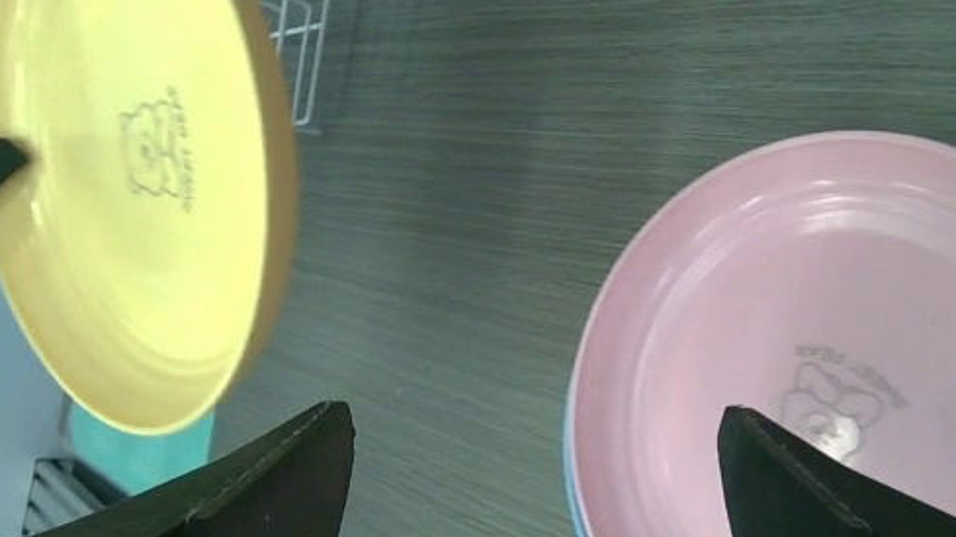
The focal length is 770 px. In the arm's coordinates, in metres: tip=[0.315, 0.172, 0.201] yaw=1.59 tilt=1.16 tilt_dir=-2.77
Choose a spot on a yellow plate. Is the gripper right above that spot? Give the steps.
Yellow plate: pixel (116, 51)
Where the gripper would land: (832, 435)
Gap right in the picture ~ -0.193 m
Gap up in the picture ~ 0.138 m
Picture right, in the arm's axes = (cos(yaw), sin(yaw)) = (cos(1.59), sin(1.59)) = (-0.019, 1.000)
Picture up, in the arm's axes = (-sin(yaw), cos(yaw)) = (-1.000, -0.019)
Move = gap right * picture right + gap up * picture up = -0.193 * (-0.019, 1.000) + 0.138 * (-1.000, -0.019) = (-0.134, -0.196) m
New position = tip + move = (0.315, 0.172) + (-0.134, -0.196) = (0.181, -0.024) m
Distance to move = sqrt((-0.134)**2 + (-0.196)**2) = 0.237 m
Lined up (within 0.02 m)? 0.237 >= 0.02, so no
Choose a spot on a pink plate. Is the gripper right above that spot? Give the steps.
Pink plate: pixel (880, 291)
Where the gripper would land: (832, 435)
Gap right in the picture ~ 0.028 m
Gap up in the picture ~ 0.047 m
Picture right, in the arm's axes = (cos(yaw), sin(yaw)) = (cos(1.59), sin(1.59)) = (-0.019, 1.000)
Picture up, in the arm's axes = (-sin(yaw), cos(yaw)) = (-1.000, -0.019)
Move = gap right * picture right + gap up * picture up = 0.028 * (-0.019, 1.000) + 0.047 * (-1.000, -0.019) = (-0.048, 0.027) m
New position = tip + move = (0.315, 0.172) + (-0.048, 0.027) = (0.267, 0.199) m
Distance to move = sqrt((-0.048)**2 + 0.027**2) = 0.055 m
Lined up (within 0.02 m)? 0.055 >= 0.02, so no
